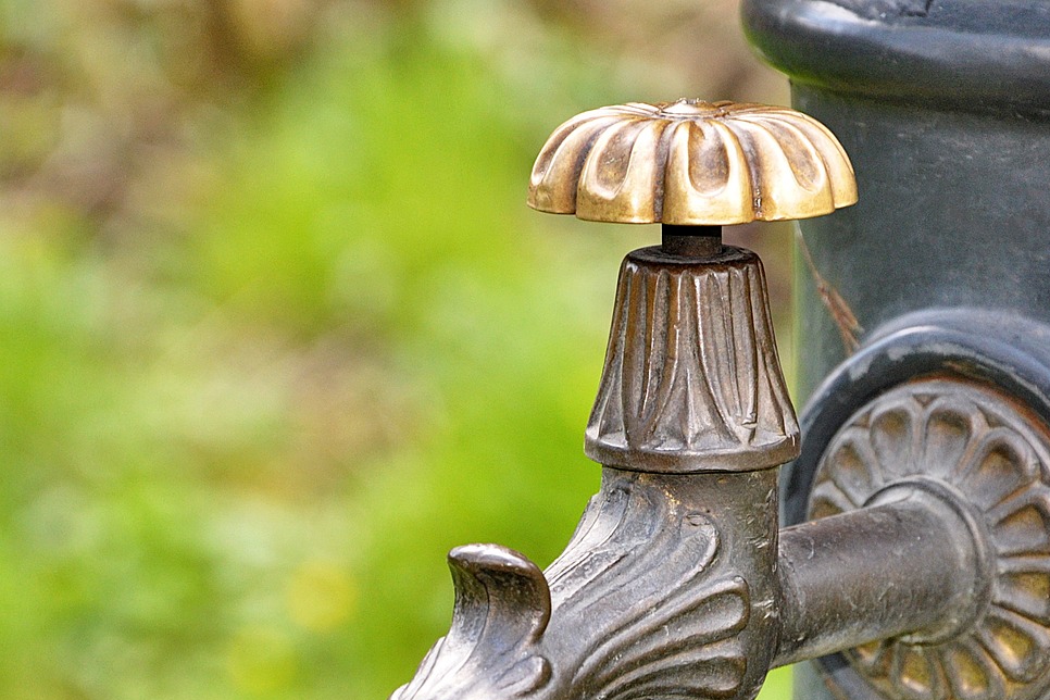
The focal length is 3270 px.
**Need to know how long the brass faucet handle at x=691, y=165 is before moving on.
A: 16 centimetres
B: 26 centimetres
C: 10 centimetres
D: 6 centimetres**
D

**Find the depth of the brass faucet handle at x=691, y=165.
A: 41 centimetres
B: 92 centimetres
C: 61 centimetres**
C

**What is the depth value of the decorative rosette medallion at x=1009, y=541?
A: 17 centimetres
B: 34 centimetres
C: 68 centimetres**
C

